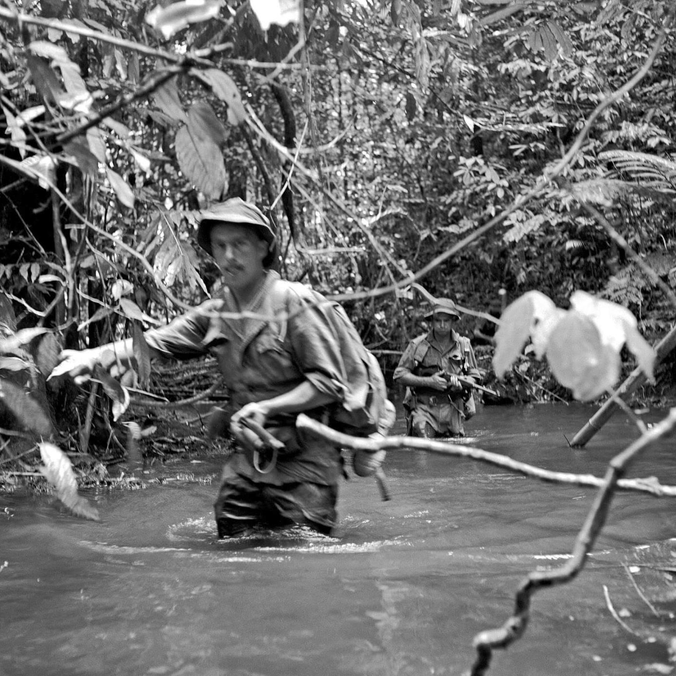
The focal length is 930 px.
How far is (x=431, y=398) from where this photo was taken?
33.8 ft

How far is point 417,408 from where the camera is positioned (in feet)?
33.7

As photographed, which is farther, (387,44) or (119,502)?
(387,44)

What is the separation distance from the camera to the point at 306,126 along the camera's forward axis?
446cm

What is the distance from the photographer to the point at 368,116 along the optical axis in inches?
450

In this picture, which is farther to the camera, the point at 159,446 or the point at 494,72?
the point at 494,72

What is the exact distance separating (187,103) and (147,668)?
17.1ft

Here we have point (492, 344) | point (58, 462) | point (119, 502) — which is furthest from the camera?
point (492, 344)

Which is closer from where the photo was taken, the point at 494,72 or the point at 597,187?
the point at 597,187

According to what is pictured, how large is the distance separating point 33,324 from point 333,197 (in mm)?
5046

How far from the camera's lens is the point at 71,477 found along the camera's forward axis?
7.79 ft

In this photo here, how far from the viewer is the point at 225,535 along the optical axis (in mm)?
4517

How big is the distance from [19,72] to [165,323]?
3.15 m

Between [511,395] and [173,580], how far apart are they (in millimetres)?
11359

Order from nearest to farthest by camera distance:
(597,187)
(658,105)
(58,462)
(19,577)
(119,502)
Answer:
(58,462) < (19,577) < (119,502) < (597,187) < (658,105)

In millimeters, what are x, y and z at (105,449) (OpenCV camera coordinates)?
(-2005, 961, 7981)

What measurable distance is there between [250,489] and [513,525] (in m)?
1.69

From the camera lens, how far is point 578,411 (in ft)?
42.2

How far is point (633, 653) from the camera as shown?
2.77 metres

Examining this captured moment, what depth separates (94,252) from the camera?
5.45m

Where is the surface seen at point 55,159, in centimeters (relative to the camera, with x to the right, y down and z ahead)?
(-94, -60, 309)

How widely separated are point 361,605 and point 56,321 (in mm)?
3875

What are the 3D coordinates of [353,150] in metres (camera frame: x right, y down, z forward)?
(0.23, -2.66, 13.11)
